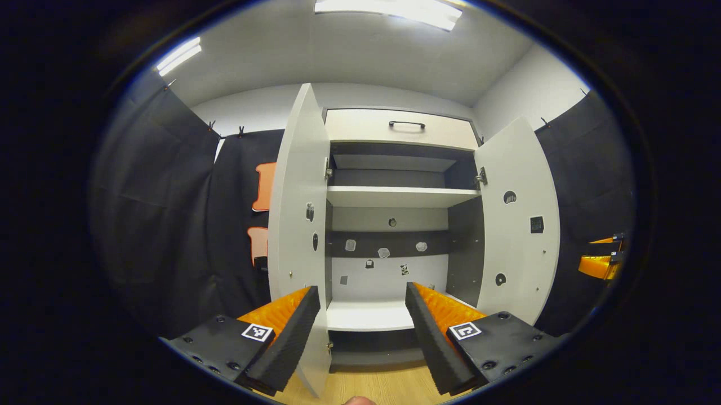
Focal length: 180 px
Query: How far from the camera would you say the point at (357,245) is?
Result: Roughly 27.7 inches.
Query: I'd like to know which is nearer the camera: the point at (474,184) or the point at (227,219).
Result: The point at (474,184).
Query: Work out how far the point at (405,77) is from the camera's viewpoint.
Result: Roughly 56.7 inches.
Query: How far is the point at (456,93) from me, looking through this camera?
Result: Roughly 59.8 inches.
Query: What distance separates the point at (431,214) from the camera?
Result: Roughly 28.2 inches.
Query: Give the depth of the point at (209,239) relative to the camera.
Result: Roughly 26.1 inches.
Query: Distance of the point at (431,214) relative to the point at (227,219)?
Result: Roughly 38.7 inches.
